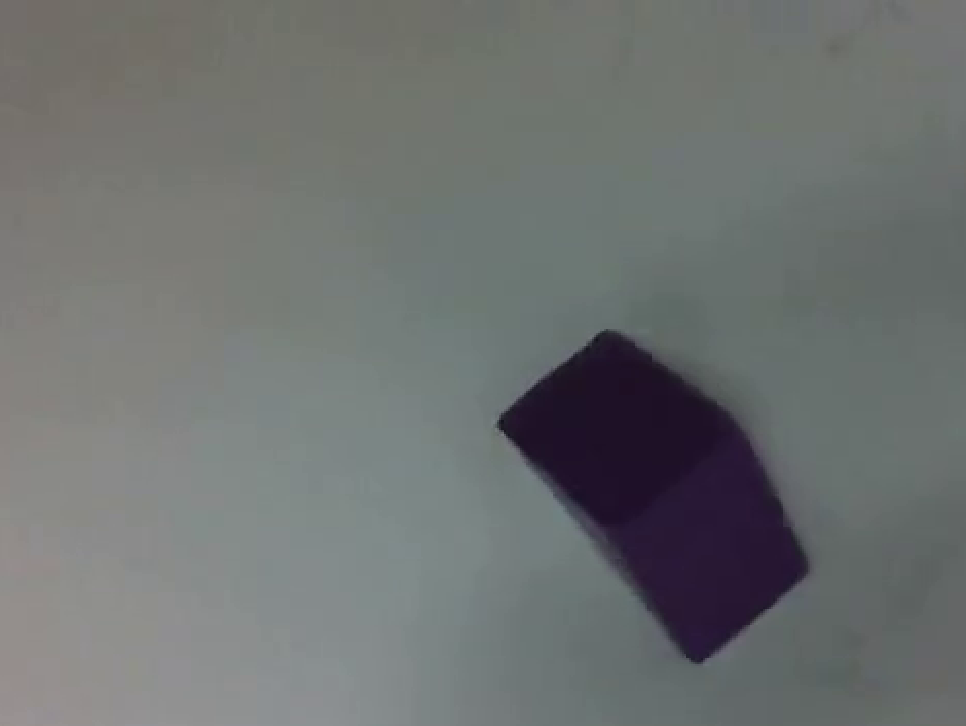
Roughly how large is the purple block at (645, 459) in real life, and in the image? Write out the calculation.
Real size ≈ 5.9 cm
Edge pixels: (566, 363), (767, 607)
Size in pixels = √((767 − 566)² + (607 − 363)²) = 316 px
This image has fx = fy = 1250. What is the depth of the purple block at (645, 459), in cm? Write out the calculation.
Depth = focal length × real size ÷ size in pixels = 1250 × 5.9 ÷ 316 = 23.3 cm
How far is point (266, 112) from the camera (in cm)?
23.5
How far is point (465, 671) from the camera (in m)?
0.222
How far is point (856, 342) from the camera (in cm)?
24.1
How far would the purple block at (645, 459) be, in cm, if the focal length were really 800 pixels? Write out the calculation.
Depth = focal length × real size ÷ size in pixels = 800 × 5.9 ÷ 316 = 14.9 cm
